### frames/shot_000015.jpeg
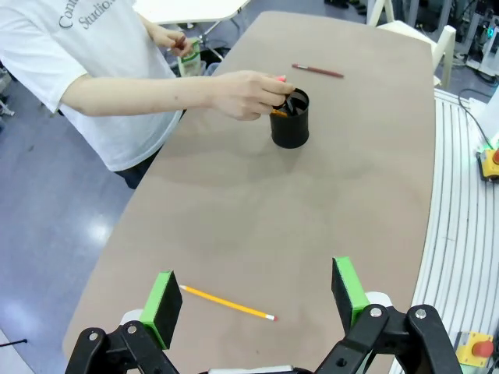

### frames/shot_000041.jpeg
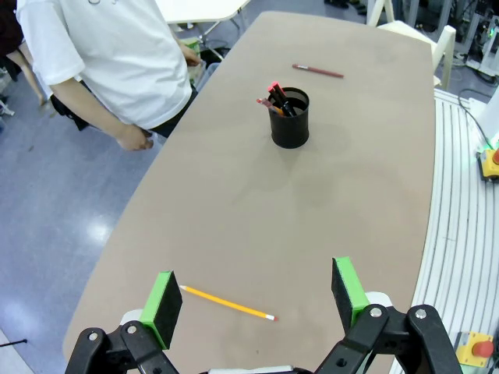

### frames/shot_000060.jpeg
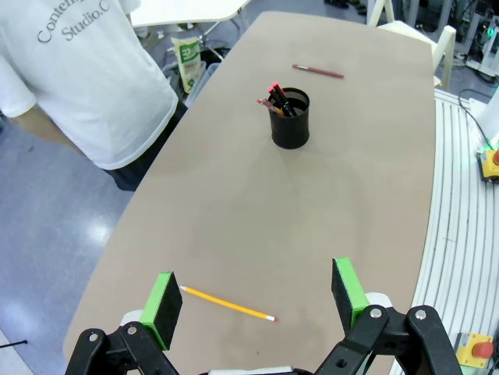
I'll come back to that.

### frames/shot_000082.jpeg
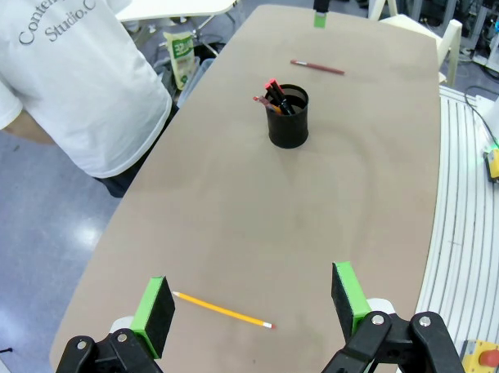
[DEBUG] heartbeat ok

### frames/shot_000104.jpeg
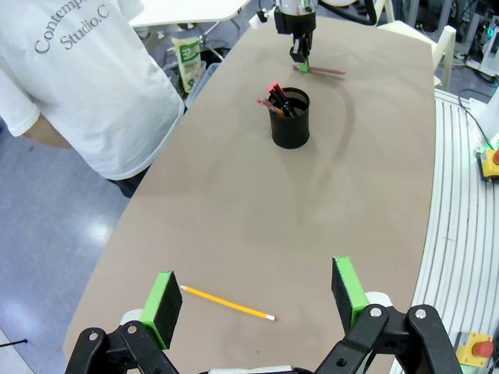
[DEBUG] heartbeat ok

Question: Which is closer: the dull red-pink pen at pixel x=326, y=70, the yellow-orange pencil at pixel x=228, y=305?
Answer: the yellow-orange pencil

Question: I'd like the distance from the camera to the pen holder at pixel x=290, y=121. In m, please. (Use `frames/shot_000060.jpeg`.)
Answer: 0.516 metres

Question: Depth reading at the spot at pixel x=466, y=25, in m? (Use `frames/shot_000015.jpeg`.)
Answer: 1.841 metres

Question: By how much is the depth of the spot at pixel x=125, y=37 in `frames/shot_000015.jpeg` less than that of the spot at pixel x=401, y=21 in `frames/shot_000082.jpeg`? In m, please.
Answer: 0.532 metres

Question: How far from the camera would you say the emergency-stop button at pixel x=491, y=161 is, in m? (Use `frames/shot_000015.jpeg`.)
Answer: 0.570 metres

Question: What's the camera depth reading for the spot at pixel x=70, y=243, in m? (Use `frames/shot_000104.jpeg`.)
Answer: 1.682 metres

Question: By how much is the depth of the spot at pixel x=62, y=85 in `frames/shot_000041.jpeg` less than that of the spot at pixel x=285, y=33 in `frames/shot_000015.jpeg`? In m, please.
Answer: 0.273 metres

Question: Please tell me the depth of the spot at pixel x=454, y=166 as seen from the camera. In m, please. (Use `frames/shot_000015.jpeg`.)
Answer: 0.646 metres

